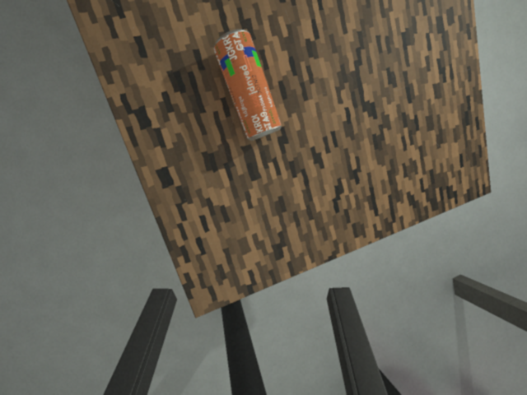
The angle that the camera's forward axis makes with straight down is 16 degrees.
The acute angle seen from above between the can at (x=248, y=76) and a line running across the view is 69 degrees.
